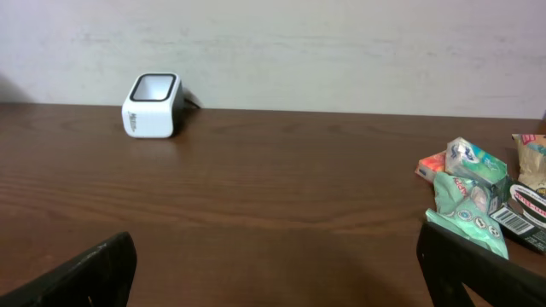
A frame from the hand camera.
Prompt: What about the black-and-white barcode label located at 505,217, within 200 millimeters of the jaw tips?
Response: No

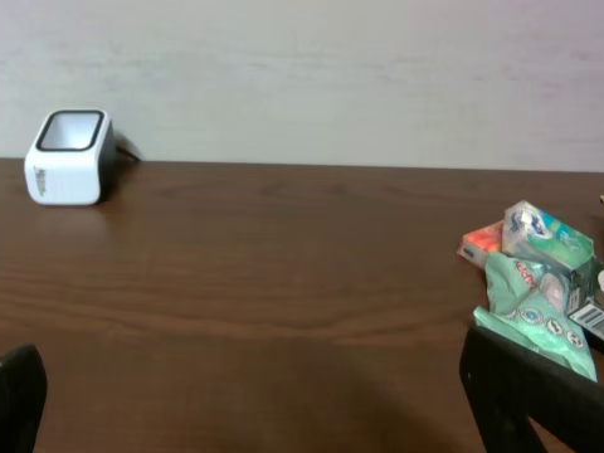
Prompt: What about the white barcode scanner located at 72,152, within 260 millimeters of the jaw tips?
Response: No

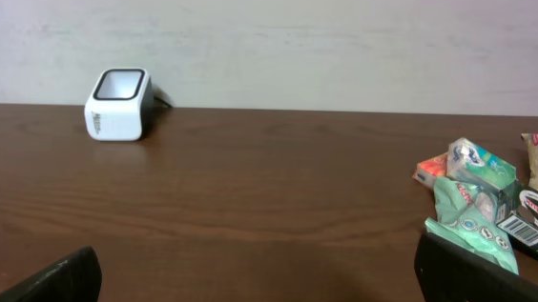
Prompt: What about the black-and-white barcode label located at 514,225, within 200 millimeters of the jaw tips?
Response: No

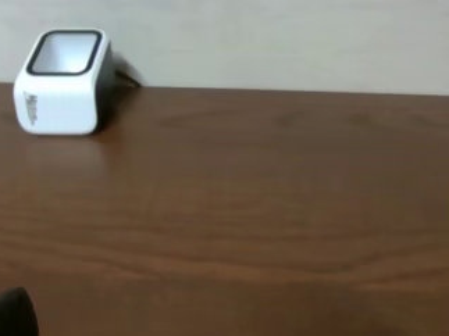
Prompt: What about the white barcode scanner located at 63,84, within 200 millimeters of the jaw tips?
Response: No

